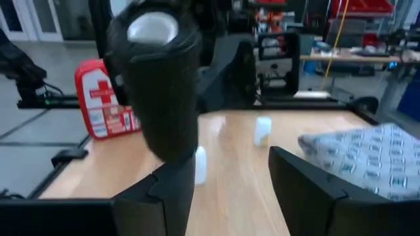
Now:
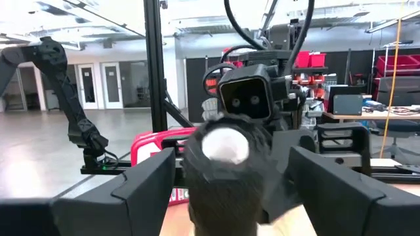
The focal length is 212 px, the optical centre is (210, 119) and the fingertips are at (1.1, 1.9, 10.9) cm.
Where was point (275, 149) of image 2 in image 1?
[216, 55]
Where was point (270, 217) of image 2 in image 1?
[208, 108]
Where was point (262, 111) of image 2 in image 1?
[207, 22]
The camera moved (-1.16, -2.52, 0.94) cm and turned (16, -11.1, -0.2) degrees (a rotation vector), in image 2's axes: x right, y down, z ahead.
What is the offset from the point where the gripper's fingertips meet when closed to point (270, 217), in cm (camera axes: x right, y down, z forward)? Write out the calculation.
In image 1: (208, 108)
Lens distortion: small
Corrected for the turn = (208, 108) rotated by (-16, 11.1, 0.2) degrees = (250, 169)
Parallax in y = 169 − 217 = -48 px
Pixels from centre = 169 − 119 = 50 px
Depth = (focal length × move down − pixels from centre × move ahead) ÷ parallax = (212 × (-2.52) − 50 × 0.94) ÷ (-48) = (-534.24 − 47) ÷ (-48) = -581.24 ÷ (-48) = 12.1 cm
Right of the camera = (x − centre x) × depth ÷ focal length = (270 − 210) × 12.1 ÷ 212 = 3.4 cm
Down from the camera = (y − centre y) × depth ÷ focal length = (217 − 119) × 12.1 ÷ 212 = 5.6 cm
From the fingertips = (right, down, depth) − fingertips = (3.4, 5.6, 12.1) − (1.1, 1.9, 10.9) = (2.3, 3.7, 1.2) cm
Between the fingers? no
